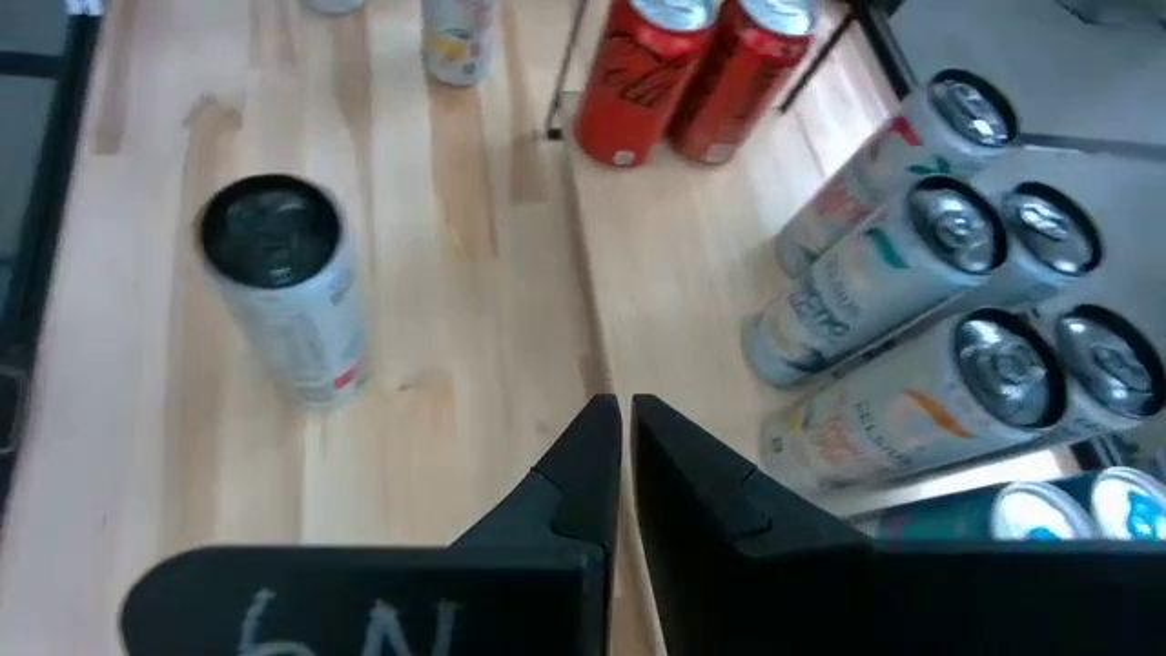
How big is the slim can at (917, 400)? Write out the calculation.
True span ~ 15.7 cm
Edges: (762, 446), (1055, 360)
Span in the image = sqrt((1055 - 762)**2 + (446 - 360)**2) = 305 px
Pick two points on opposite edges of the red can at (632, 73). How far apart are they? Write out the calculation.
True span ~ 5.6 cm
Edges: (595, 62), (681, 89)
Span in the image = sqrt((681 - 595)**2 + (89 - 62)**2) = 90 px
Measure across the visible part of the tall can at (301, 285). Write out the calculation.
True span ~ 5.4 cm
Edges: (233, 314), (354, 263)
Span in the image = sqrt((354 - 233)**2 + (314 - 263)**2) = 131 px
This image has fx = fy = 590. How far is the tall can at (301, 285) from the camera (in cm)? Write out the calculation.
Depth = focal length * true span / span in the image = 590 * 5.4 / 131 = 24.3 cm
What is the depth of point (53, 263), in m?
0.358
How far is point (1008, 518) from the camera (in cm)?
23.5
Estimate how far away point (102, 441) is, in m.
0.324
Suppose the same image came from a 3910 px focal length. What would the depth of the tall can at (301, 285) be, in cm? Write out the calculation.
Depth = focal length * true span / span in the image = 3910 * 5.4 / 131 = 161.2 cm
